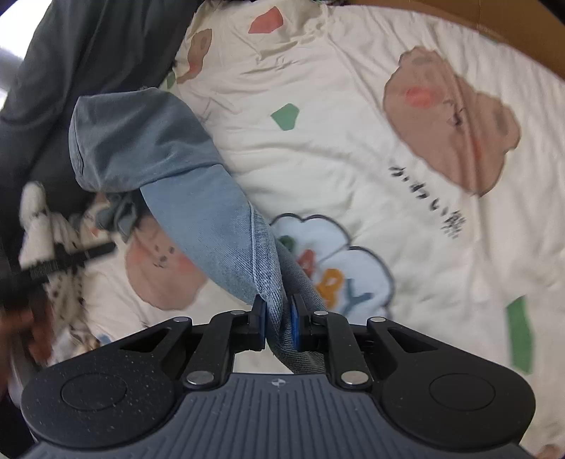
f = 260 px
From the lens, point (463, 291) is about 8 in away.
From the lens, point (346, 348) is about 3 in away.
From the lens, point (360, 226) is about 10 in away.
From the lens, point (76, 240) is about 20 in away.
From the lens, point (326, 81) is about 13 in away.
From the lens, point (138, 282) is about 15 in away.
